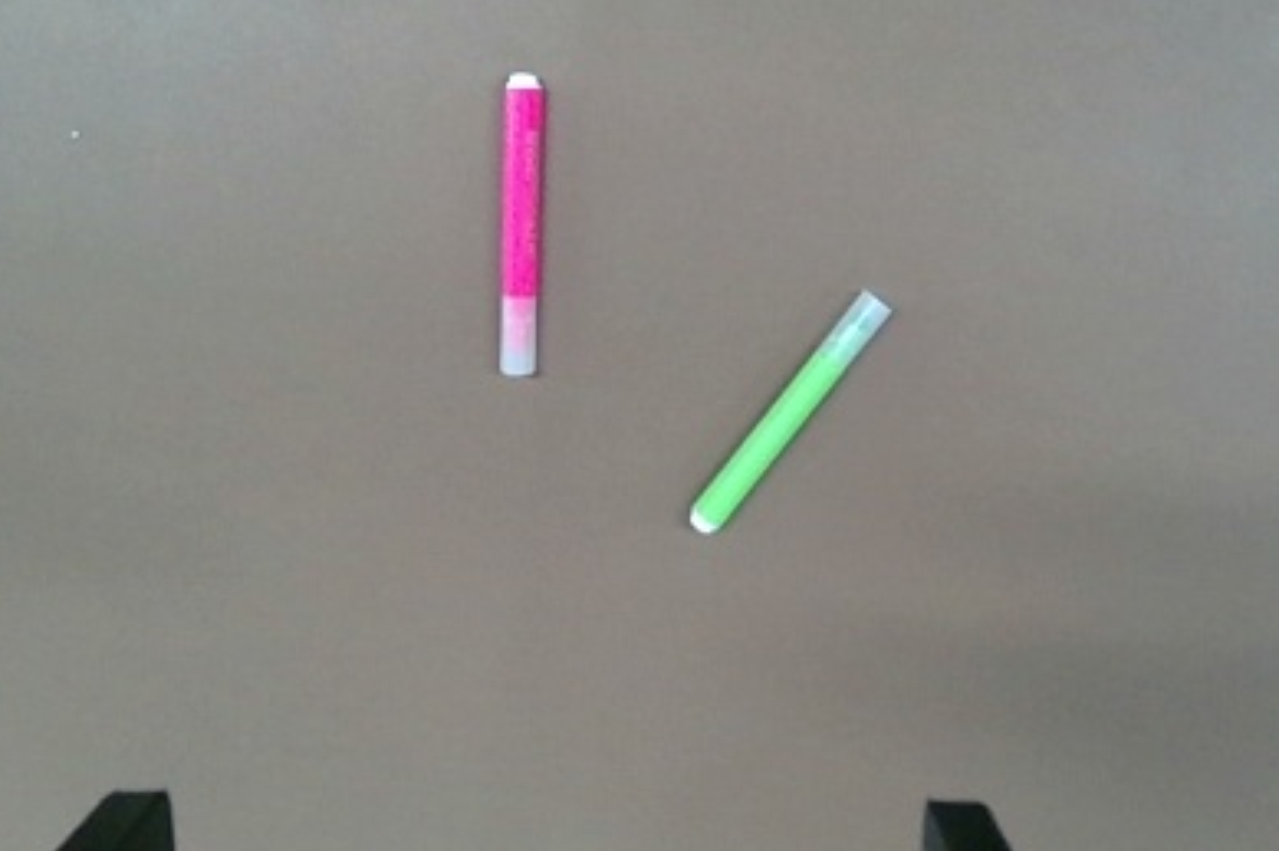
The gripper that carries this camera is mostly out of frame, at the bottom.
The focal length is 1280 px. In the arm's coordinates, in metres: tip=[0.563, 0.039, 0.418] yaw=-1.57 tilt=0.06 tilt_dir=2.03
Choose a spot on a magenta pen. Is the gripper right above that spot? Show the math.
Magenta pen: at (524, 228)
Where the gripper would land: (661, 370)
Error right in the image ≈ -0.060 m
Error up in the image ≈ 0.066 m
Image right, in the arm's axes = (cos(yaw), sin(yaw)) = (cos(-1.57), sin(-1.57)) = (0.001, -1.000)
Image up, in the arm's axes = (-sin(yaw), cos(yaw)) = (1.000, 0.001)
Move = error right * image right + error up * image up = -0.060 * (0.001, -1.000) + 0.066 * (1.000, 0.001) = (0.066, 0.060) m
Target = tip + move = (0.563, 0.039) + (0.066, 0.060) = (0.629, 0.099) m
Distance to move = sqrt(0.066^2 + 0.060^2) = 0.089 m
Lined up (within 0.02 m)? 0.089 >= 0.02, so no
